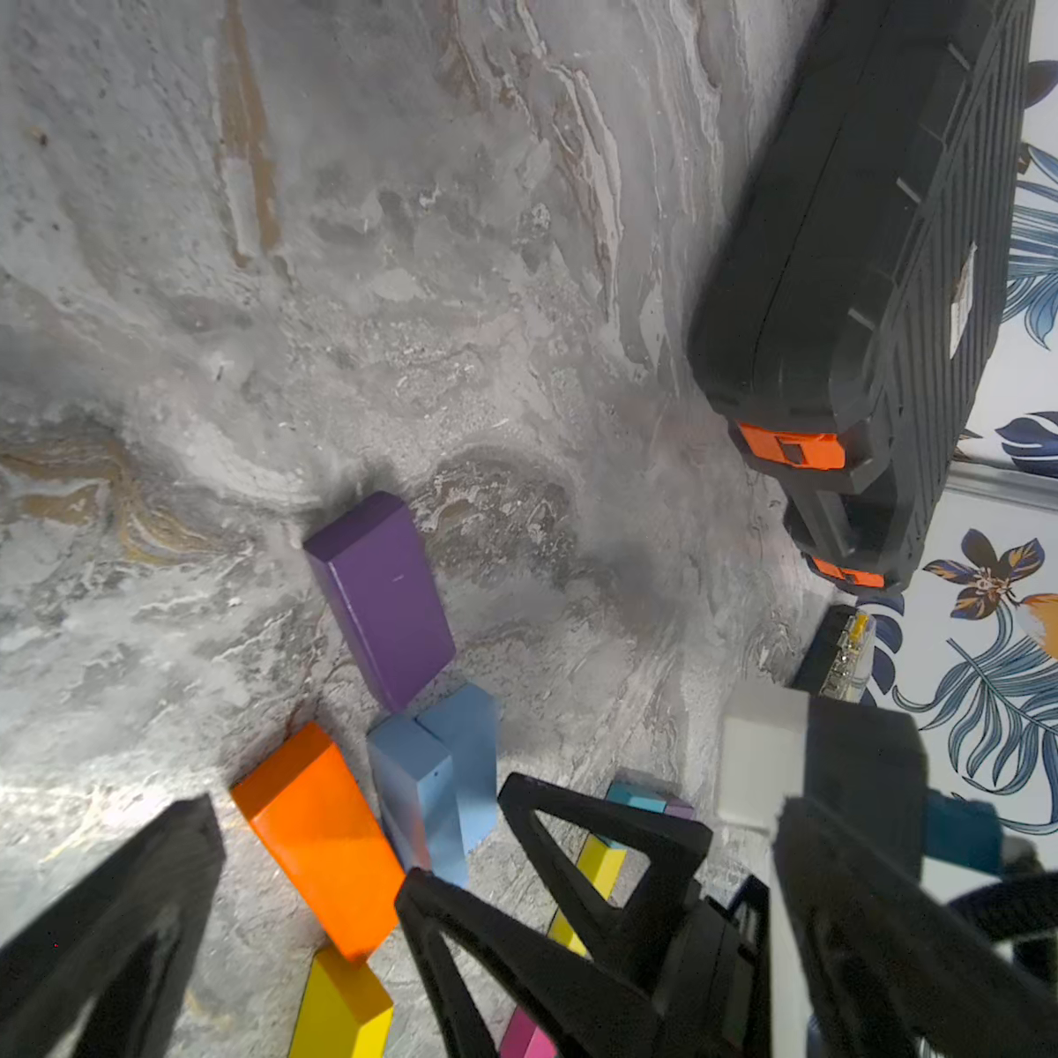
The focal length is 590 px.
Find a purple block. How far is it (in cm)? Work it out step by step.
Position in the image: (365, 553)
Endpoints: (339, 624), (434, 581)
Span in the image = √((434 - 339)² + (624 - 581)²) = 104 px
Actual span ≈ 3.1 cm
Distance = focal length × actual span / span in the image = 590 × 3.1 / 104 = 17.6 cm
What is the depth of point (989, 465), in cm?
76.9
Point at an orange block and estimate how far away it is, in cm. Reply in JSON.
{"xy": [301, 802], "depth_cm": 16.9}
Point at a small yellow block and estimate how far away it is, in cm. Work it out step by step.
Position in the image: (347, 1004)
Endpoints: (303, 999), (391, 1021)
Span in the image = √((391 - 303)² + (1021 - 999)²) = 91 px
Actual span ≈ 3.1 cm
Distance = focal length × actual span / span in the image = 590 × 3.1 / 91 = 20.1 cm
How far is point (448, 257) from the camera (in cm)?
17.9
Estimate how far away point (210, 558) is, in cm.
14.9
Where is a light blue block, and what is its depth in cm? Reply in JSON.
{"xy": [459, 721], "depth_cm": 21.6}
